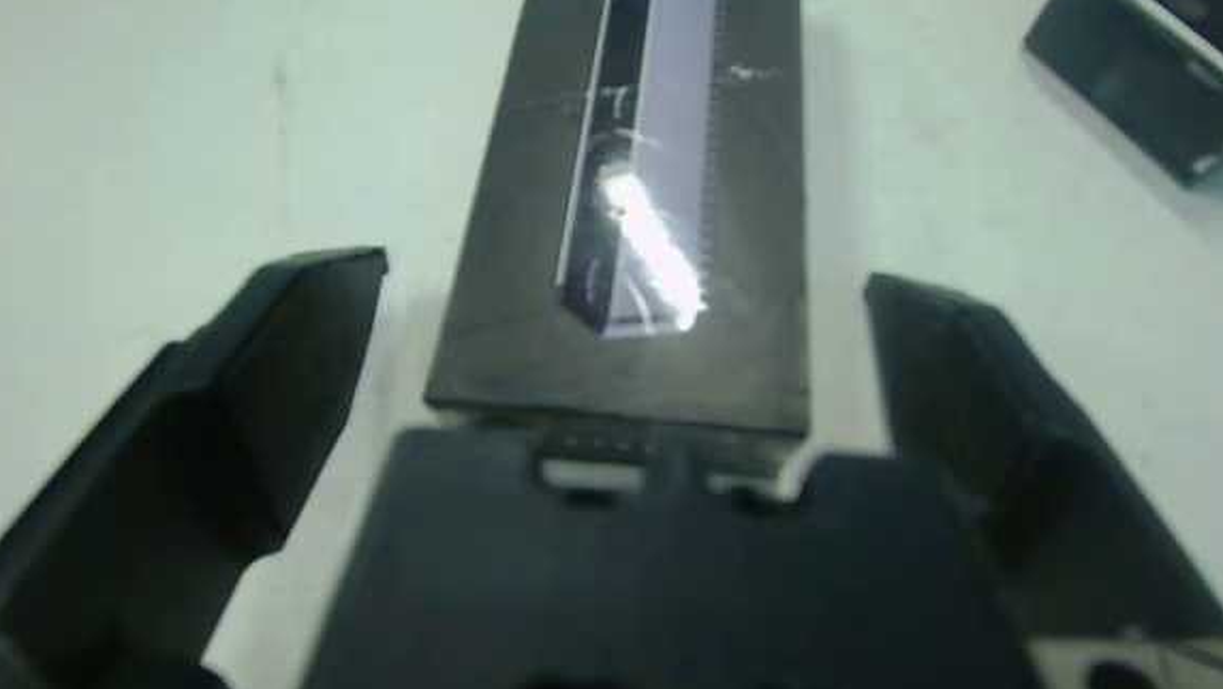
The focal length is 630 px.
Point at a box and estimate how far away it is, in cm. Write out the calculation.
Location: (627, 307)
Edge pixels: (478, 188), (802, 195)
Size in the image = sqrt((802 - 478)^2 + (195 - 188)^2) = 324 px
Real size ≈ 5.3 cm
Distance from the camera = focal length * real size / size in the image = 630 * 5.3 / 324 = 10.3 cm
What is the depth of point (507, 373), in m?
0.091
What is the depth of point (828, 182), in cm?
13.0
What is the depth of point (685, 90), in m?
0.111
